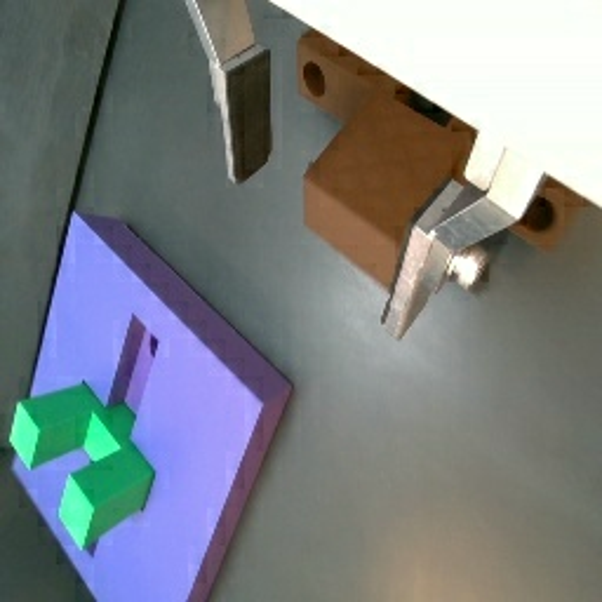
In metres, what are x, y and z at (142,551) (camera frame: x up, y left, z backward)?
(-0.160, 0.131, -0.314)

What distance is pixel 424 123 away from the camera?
0.683 ft

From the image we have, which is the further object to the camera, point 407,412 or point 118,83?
point 118,83

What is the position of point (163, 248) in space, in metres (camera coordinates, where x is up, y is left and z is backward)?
(0.041, 0.129, -0.363)

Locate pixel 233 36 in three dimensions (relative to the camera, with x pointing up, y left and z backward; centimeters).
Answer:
(8.1, 2.4, -14.7)

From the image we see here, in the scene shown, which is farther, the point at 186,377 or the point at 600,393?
the point at 186,377

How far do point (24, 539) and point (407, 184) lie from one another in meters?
0.505

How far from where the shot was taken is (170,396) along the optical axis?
294 millimetres

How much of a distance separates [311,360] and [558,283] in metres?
0.173

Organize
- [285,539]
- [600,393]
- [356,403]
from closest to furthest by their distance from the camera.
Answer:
[600,393], [356,403], [285,539]

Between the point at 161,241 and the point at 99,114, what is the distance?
0.448 ft

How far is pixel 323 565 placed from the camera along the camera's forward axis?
30.1 cm

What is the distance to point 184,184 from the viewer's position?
349 mm

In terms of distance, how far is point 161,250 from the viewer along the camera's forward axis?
0.365 meters

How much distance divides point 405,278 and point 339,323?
16.8 cm

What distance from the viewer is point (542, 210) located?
0.216m

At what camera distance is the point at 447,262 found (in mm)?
110

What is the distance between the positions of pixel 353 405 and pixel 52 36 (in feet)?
1.276

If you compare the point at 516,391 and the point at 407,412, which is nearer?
the point at 516,391

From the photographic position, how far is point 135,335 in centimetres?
32.3

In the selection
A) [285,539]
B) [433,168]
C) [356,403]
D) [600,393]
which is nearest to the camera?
[433,168]

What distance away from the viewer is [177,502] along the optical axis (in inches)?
11.61

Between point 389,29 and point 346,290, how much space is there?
0.218 metres
